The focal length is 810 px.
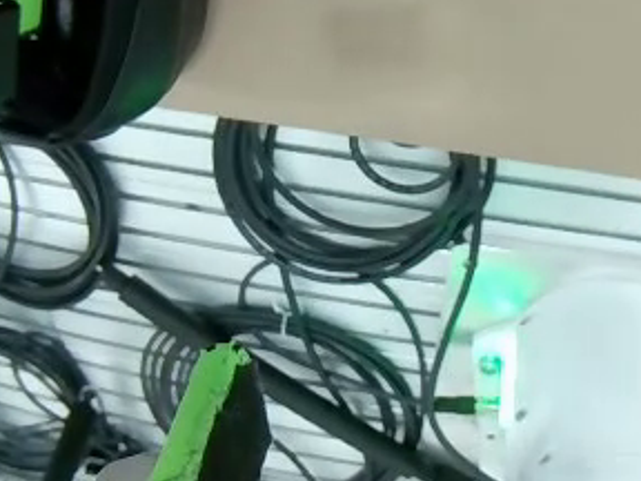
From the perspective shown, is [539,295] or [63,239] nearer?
[539,295]

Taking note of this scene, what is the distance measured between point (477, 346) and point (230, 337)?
188 millimetres

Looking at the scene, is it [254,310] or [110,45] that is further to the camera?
[254,310]

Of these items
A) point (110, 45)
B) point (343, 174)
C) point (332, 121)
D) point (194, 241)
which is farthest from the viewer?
point (194, 241)

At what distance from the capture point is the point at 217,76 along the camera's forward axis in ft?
1.15

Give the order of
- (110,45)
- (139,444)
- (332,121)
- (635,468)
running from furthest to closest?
(139,444) → (635,468) → (332,121) → (110,45)

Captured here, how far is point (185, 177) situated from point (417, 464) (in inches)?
11.40

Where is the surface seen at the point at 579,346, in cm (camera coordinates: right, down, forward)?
(16.3, 7.0, 49.5)

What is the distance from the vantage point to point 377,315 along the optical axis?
1.935 feet

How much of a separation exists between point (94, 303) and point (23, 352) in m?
0.09

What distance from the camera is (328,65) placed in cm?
33.5

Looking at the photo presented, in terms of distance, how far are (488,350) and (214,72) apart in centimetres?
30.2

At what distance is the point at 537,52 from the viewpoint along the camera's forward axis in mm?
310

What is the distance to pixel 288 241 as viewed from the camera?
1.834ft

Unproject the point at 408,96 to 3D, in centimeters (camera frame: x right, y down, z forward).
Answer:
(3.6, -6.0, 33.4)

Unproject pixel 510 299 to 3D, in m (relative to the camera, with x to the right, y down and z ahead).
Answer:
(0.130, 0.042, 0.545)

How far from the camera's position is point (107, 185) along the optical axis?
22.71 inches

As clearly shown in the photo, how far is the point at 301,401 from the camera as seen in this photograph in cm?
61.9

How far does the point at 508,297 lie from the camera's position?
0.54m

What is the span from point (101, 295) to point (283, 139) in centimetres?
22.4

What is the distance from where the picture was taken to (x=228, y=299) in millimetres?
613

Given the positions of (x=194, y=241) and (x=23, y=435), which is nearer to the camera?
(x=194, y=241)

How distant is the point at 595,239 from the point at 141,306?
1.087 ft
